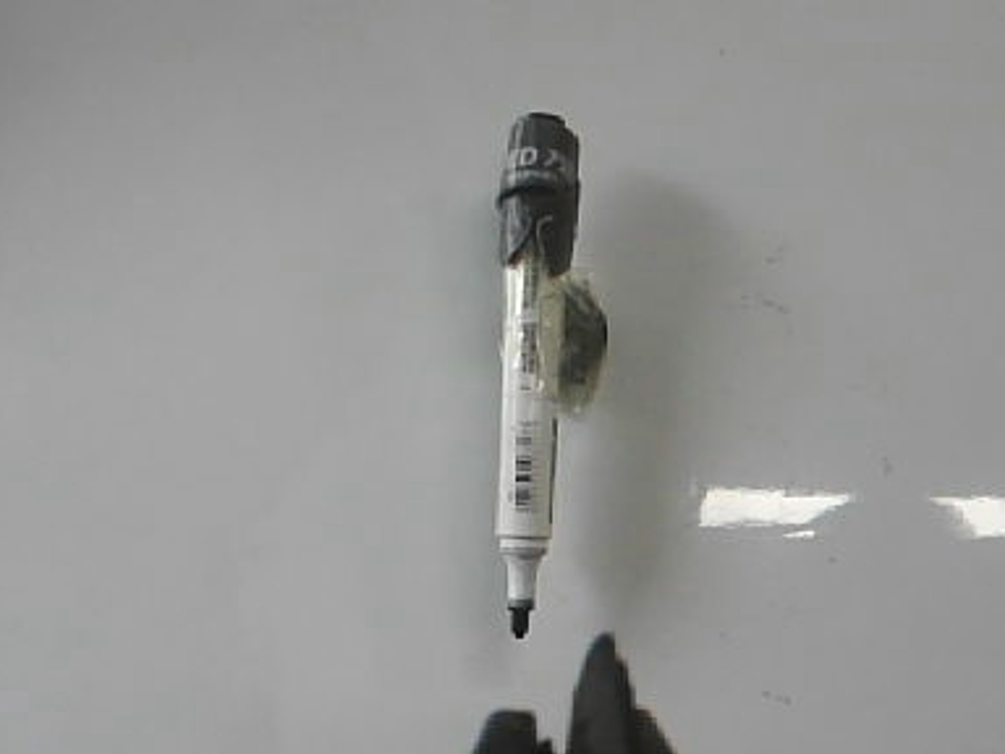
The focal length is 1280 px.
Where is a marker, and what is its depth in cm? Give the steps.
Position in the image: (540, 161)
Edge pixels: (534, 603), (538, 114)
Span in pixels = √((538 - 534)² + (603 - 114)²) = 489 px
Real span ≈ 12.8 cm
Depth = focal length × real span / span in pixels = 1280 × 12.8 / 489 = 33.5 cm
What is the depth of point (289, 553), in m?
0.36
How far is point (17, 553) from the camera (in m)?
0.37
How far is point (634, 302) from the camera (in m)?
0.36
